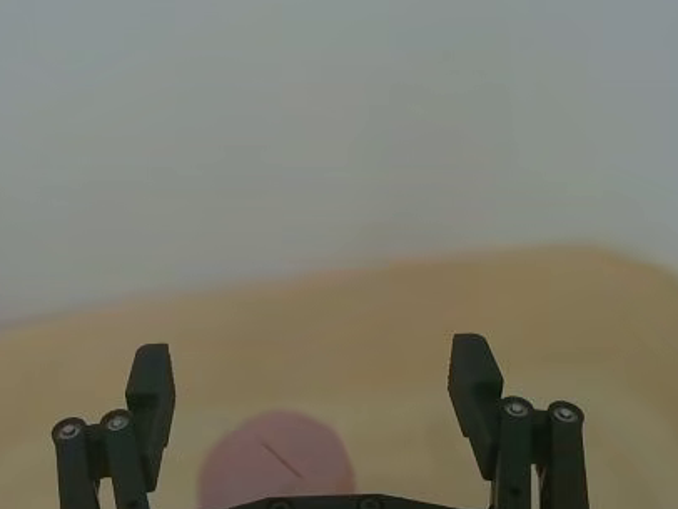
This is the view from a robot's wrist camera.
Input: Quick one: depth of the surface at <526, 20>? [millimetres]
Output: Maybe 218 mm.
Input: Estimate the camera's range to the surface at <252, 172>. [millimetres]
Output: Looks like 260 mm.
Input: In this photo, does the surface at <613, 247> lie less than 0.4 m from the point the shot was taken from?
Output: Yes.
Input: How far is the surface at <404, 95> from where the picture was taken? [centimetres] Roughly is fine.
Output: Somewhere near 24 cm.
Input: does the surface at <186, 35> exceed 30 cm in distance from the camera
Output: No.
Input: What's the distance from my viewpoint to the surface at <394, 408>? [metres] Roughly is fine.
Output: About 0.30 m from the camera.
